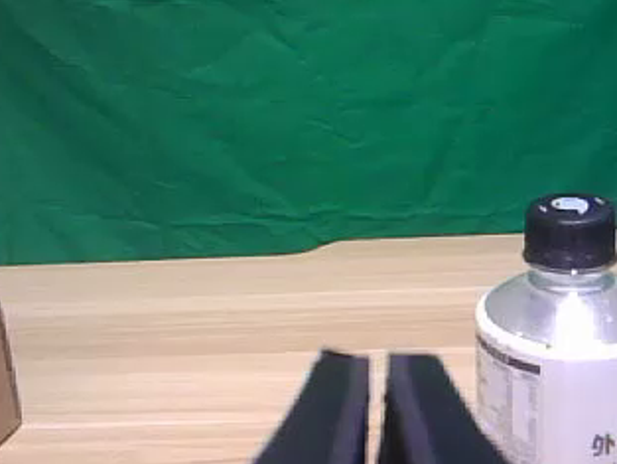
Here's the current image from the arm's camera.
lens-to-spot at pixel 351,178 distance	107.1 cm
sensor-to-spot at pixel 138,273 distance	78.9 cm
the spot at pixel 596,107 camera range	99.6 cm
